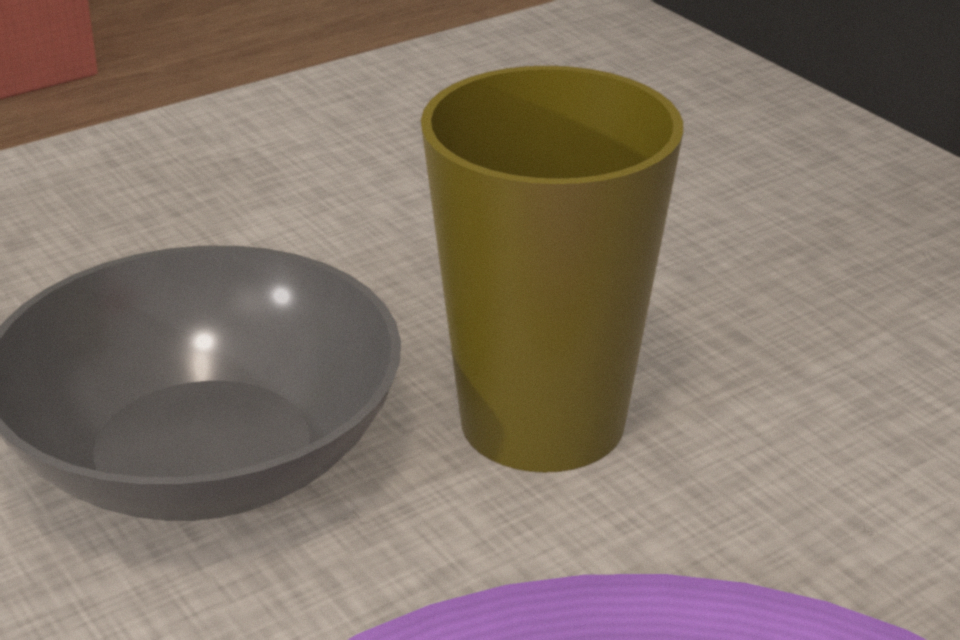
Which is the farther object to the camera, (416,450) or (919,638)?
(416,450)

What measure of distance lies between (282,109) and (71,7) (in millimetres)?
1485

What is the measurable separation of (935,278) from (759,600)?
0.695ft

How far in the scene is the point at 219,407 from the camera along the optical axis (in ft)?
1.752

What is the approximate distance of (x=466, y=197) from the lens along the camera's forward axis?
45.8 cm

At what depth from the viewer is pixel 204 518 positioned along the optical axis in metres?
0.474

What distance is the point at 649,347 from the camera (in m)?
0.571

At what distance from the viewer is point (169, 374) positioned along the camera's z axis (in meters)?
0.545

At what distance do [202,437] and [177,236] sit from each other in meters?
0.134

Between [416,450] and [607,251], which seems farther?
[416,450]

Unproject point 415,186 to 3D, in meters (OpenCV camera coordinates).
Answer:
(-0.026, -0.054, 0.666)

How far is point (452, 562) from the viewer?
47.8cm

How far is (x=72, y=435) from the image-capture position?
1.686 ft

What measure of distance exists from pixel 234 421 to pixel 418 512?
72mm

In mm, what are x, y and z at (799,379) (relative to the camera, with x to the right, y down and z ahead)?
(107, 20, 555)

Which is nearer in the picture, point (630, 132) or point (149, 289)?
point (630, 132)

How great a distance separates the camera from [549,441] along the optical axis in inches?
19.87
